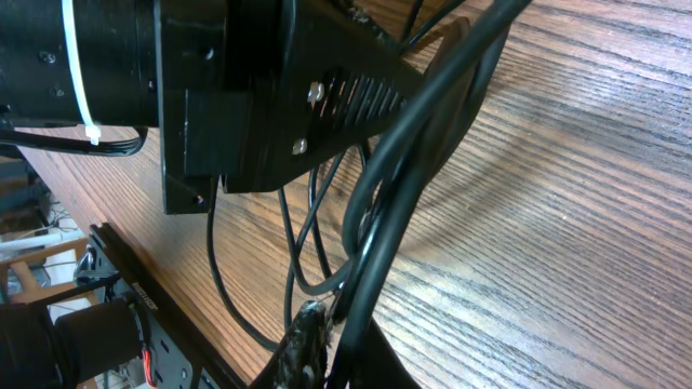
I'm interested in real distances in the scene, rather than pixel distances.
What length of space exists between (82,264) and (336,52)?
47.1 centimetres

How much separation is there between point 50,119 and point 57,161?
0.567 meters

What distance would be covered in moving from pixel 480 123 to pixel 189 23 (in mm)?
141

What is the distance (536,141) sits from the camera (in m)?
0.157

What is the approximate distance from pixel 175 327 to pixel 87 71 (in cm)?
30.9

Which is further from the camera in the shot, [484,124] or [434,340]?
[434,340]

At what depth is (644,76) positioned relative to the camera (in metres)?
0.134

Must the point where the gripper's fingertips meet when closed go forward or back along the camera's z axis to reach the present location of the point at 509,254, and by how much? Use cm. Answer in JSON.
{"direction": "forward", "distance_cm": 7.4}

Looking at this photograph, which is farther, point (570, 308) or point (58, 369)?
point (58, 369)

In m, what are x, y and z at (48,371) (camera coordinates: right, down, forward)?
(-0.227, 0.138, 0.268)

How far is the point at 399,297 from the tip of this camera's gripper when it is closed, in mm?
121

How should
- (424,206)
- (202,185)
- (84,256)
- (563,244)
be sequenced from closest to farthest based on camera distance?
(202,185) < (563,244) < (424,206) < (84,256)

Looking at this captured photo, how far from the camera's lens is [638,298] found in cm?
14.2

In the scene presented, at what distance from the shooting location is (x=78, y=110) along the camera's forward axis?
0.316ft

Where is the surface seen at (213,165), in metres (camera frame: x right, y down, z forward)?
(-0.035, -0.007, 0.094)

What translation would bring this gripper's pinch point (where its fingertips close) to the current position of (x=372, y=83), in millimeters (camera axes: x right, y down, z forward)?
(10, -72, 24)

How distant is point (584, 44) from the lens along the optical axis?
0.470 feet

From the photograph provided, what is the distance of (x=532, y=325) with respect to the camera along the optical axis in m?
0.166

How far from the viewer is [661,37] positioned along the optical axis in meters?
0.130

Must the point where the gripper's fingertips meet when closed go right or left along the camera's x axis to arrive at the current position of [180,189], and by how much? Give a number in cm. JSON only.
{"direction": "left", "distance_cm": 4.5}

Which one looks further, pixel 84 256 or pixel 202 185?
pixel 84 256

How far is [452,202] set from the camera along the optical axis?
0.183 meters

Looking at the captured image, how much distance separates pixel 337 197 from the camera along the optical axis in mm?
226

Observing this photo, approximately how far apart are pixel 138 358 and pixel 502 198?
0.379m

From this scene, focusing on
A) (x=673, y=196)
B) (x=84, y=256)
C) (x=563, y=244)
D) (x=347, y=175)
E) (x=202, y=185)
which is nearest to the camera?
(x=202, y=185)

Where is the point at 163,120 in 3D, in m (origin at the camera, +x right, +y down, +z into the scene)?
(-0.041, -0.017, 0.080)

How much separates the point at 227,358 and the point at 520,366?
253 millimetres
